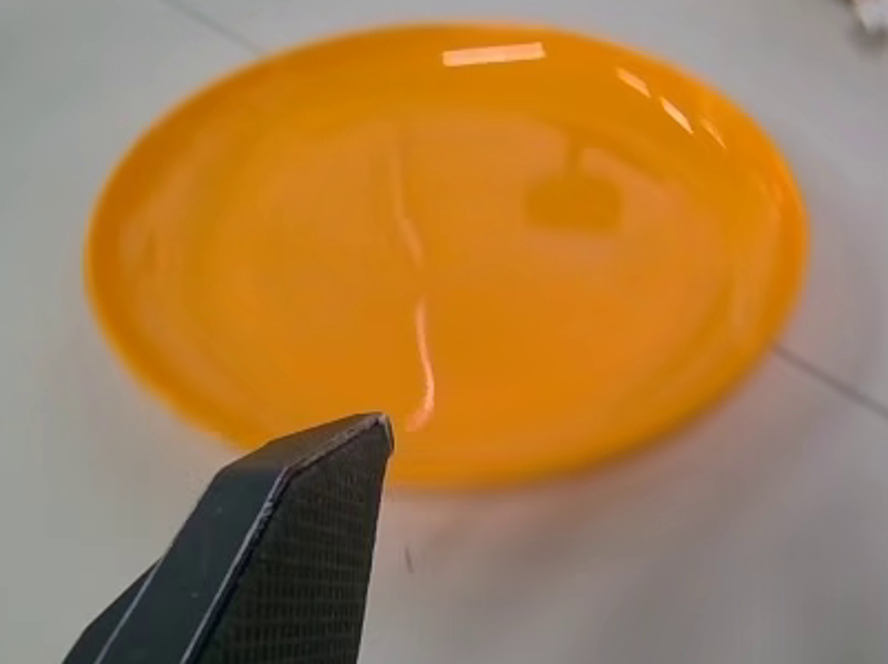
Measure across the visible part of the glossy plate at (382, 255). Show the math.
True size ≈ 20.5 cm
Edges: (87, 255), (807, 255)
Apparent size = 807 − 87 = 720 px
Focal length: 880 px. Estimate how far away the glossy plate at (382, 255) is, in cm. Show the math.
Distance from the camera = focal length × true size ÷ apparent size = 880 × 20.5 ÷ 720 = 25.1 cm
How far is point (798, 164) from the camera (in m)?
0.333
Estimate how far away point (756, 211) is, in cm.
27.5
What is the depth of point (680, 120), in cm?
30.3
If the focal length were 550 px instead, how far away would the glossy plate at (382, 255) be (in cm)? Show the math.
Distance from the camera = focal length × true size ÷ apparent size = 550 × 20.5 ÷ 720 = 15.7 cm
